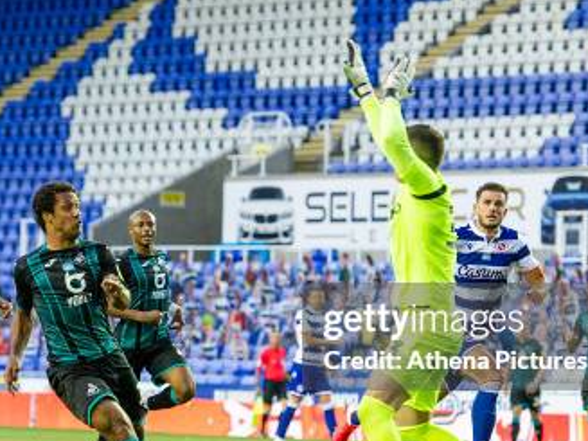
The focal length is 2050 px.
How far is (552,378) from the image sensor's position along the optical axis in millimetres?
28552

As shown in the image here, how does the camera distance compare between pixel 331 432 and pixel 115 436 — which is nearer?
pixel 115 436

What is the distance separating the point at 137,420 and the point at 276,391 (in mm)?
14065

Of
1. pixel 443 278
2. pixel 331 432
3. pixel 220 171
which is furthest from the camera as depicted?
pixel 220 171

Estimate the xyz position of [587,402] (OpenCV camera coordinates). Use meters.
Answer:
(3.08, 1.91, 21.73)

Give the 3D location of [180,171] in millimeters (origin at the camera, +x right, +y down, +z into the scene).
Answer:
(-2296, -985, 41530)

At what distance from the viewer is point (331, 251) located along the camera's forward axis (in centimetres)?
3513

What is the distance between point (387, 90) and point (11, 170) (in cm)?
3285

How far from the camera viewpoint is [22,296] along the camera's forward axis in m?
12.8

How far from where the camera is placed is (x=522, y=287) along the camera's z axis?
29.7m

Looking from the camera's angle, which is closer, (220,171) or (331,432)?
(331,432)

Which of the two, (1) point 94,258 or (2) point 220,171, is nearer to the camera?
(1) point 94,258

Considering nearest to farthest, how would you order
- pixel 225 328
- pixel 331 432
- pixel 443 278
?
1. pixel 443 278
2. pixel 331 432
3. pixel 225 328

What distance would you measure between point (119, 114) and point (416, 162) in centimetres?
3269

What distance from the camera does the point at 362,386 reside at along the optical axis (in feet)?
99.3

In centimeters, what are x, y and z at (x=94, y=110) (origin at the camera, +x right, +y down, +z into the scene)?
(-433, -238, 4431)

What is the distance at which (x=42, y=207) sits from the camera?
12.5m

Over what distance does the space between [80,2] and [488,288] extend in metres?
32.1

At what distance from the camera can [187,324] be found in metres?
34.8

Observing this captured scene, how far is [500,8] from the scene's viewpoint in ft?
137

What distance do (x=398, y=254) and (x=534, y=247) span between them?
2184cm

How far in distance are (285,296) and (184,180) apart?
6.64 metres

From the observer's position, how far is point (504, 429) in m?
27.6
